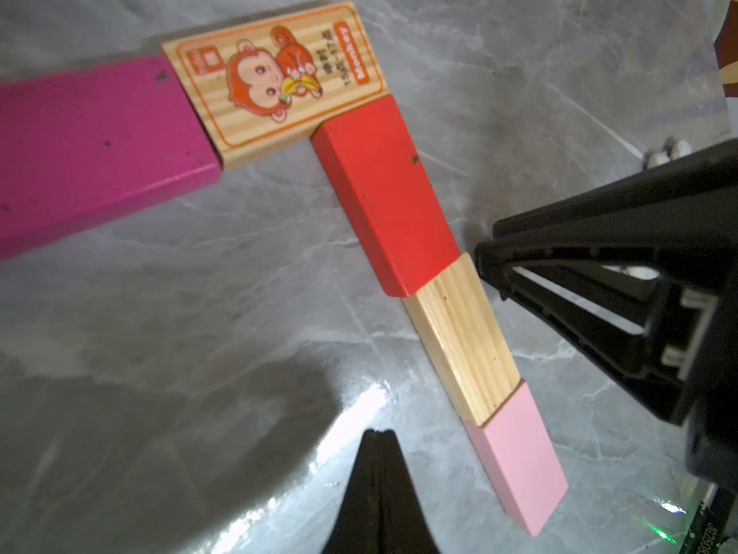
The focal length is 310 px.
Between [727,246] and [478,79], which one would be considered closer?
[727,246]

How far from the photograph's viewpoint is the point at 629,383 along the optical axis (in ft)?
0.33

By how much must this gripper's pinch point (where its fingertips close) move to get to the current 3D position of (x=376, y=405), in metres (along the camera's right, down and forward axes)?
(0.000, -0.003, 0.024)

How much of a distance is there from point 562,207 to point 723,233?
0.06 m

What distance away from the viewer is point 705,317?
0.07 m

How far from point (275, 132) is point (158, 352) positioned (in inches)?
2.68

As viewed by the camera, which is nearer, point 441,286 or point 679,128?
point 441,286

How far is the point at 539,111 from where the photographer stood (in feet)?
0.53

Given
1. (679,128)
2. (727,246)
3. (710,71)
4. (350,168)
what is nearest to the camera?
(727,246)

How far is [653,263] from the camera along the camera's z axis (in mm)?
79

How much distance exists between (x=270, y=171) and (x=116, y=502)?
99mm

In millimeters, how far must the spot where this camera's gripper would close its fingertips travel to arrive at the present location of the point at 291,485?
35

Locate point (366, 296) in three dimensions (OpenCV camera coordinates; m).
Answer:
(-0.001, 0.007, 0.118)

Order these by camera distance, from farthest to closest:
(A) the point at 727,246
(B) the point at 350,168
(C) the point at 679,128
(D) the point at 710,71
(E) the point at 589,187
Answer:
(D) the point at 710,71, (C) the point at 679,128, (E) the point at 589,187, (B) the point at 350,168, (A) the point at 727,246

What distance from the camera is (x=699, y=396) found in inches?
3.28

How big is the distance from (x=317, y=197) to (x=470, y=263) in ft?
0.21

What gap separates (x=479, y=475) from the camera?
5.59 inches

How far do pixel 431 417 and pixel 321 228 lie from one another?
0.09 metres

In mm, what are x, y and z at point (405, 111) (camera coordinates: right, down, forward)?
(15, -64, 126)

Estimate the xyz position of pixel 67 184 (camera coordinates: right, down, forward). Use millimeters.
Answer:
(-67, -19, 71)

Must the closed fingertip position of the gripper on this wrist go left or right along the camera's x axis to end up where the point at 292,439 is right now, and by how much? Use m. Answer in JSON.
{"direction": "left", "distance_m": 0.029}

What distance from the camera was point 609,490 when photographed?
186mm

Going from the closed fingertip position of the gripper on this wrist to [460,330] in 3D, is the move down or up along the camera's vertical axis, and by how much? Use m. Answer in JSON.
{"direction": "up", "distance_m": 0.030}

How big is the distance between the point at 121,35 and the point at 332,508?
15.4 cm

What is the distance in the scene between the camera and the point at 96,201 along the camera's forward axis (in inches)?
2.88

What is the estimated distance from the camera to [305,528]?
0.356ft

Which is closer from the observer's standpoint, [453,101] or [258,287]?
[258,287]
